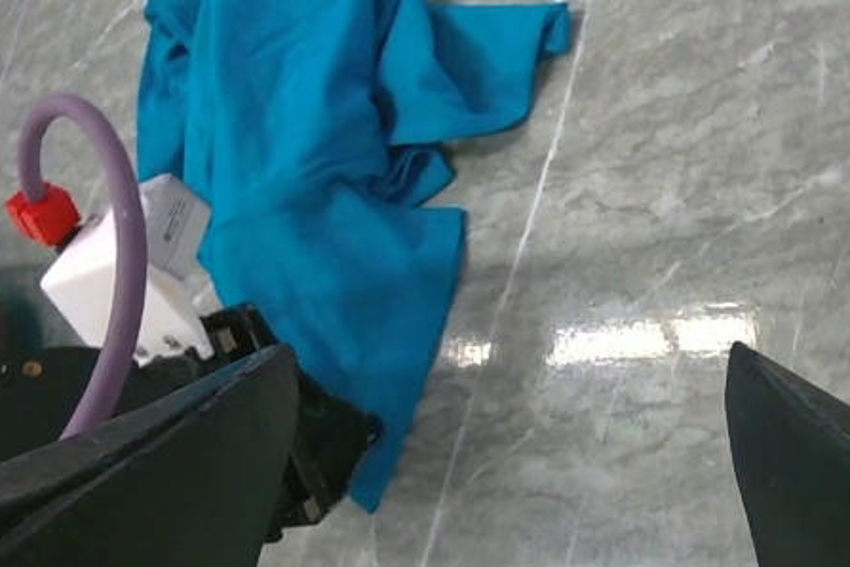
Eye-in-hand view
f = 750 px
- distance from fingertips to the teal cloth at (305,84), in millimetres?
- 293 millimetres
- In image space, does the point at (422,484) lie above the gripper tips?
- no
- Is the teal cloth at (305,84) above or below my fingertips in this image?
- above
